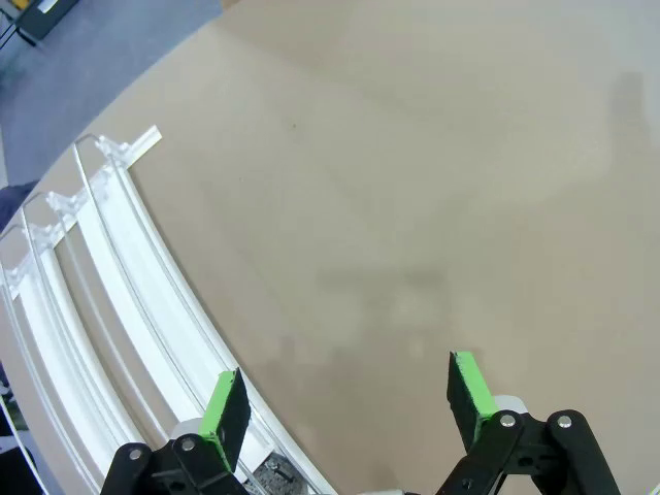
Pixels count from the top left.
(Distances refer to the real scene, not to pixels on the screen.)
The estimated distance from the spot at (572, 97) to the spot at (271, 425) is 343 mm.
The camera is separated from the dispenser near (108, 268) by 271 mm.
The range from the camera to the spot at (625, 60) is 237 mm.
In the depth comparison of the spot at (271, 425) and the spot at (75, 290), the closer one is the spot at (271, 425).
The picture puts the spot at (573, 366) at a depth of 220 mm.
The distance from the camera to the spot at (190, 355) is 251 mm.
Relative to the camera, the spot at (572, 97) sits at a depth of 241 mm.
